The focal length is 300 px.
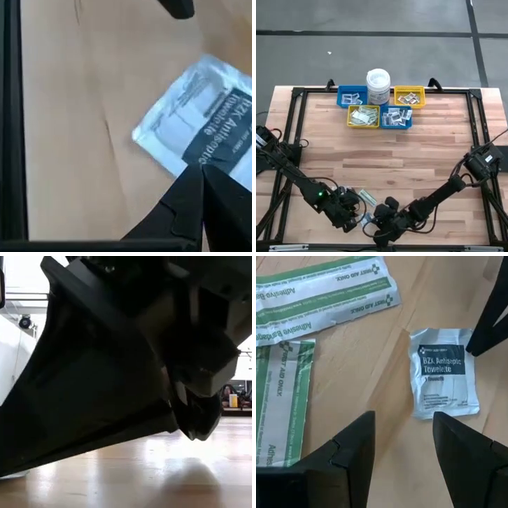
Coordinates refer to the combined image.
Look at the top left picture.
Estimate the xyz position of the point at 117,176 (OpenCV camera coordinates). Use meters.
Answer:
(-0.003, 0.022, 0.131)

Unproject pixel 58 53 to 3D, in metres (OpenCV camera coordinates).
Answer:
(-0.040, -0.044, 0.190)

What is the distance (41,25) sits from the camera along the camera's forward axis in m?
0.212

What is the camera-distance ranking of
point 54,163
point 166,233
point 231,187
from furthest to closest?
point 54,163
point 231,187
point 166,233

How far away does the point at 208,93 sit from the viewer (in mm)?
119

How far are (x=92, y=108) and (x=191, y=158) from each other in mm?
64

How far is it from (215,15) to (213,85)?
4.3 cm

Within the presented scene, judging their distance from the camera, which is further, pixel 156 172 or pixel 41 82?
pixel 41 82

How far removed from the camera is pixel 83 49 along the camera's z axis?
179 millimetres

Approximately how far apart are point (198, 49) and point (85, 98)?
0.208 feet

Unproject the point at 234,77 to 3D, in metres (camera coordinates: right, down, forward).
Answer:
(0.044, -0.020, 0.117)

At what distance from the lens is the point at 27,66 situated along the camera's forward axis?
201mm

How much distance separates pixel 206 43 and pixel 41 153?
0.099 meters

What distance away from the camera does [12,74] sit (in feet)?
0.675

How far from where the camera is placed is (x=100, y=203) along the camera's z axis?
13.1 cm

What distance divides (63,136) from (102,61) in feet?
0.150

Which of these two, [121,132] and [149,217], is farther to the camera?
[121,132]

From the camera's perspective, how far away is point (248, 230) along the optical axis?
2.25 inches

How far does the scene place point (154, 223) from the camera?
63 millimetres

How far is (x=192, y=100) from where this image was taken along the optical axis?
12.1 centimetres

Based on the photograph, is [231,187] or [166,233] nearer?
[166,233]

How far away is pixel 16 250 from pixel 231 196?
2.15 inches

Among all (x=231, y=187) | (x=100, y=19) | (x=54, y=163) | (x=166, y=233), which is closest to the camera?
(x=166, y=233)
